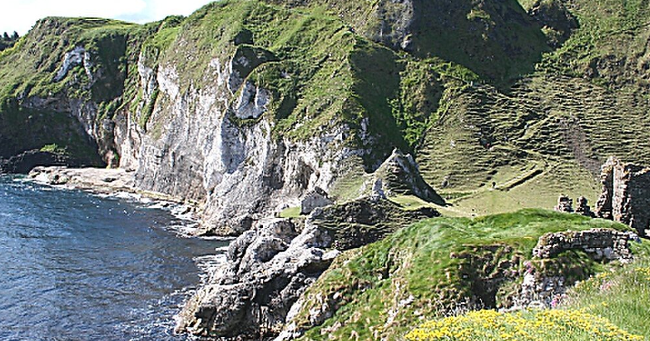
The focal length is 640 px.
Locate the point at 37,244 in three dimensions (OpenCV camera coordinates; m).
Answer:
(-28.82, 7.41, 65.57)

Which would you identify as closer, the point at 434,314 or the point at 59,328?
the point at 434,314

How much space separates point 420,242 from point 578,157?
181 feet

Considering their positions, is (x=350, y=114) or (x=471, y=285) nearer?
(x=471, y=285)

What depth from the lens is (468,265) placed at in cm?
1938

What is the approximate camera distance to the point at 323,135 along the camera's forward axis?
75.7 m

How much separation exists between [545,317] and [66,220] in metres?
75.3

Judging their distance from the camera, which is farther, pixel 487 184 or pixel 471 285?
pixel 487 184

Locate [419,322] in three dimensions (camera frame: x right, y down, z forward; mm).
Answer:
(2497, 4022, 16869)

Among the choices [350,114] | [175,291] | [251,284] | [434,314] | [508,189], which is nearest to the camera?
[434,314]

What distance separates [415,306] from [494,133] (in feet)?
208

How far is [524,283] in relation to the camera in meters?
18.4

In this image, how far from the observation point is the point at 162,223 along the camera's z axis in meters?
78.5

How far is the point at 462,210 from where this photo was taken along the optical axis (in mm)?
55477

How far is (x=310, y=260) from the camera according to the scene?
123 ft

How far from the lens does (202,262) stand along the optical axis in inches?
2308

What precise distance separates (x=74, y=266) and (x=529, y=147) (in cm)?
5015

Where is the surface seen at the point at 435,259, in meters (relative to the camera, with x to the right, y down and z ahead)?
(3.47, 2.78, 19.94)

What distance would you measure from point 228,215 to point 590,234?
60160 millimetres

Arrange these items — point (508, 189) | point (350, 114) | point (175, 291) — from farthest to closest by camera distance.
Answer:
point (350, 114) → point (508, 189) → point (175, 291)

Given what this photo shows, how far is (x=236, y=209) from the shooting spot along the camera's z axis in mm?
77118

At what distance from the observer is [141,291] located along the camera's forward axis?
1927 inches

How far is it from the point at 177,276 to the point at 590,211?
33.0 meters
